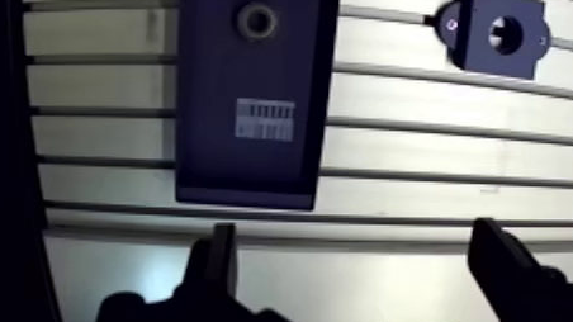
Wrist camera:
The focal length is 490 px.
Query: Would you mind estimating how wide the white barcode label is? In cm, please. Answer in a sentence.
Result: The white barcode label is approximately 3.6 cm in width.
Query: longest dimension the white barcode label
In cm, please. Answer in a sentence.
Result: Measured end to end, the white barcode label is approximately 5.2 cm.
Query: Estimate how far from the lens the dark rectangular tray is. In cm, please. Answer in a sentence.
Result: The dark rectangular tray has a depth from the camera of 44.5 cm.
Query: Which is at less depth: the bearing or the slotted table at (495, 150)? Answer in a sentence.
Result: In the comparison between the bearing and the slotted table, the closer to the camera is the bearing.
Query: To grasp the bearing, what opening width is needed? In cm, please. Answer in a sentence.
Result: Width-wise, the bearing comes in at 3.3 cm.
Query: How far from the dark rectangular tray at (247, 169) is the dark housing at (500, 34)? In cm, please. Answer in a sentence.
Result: From the dark housing to the dark rectangular tray it is 26.7 cm.
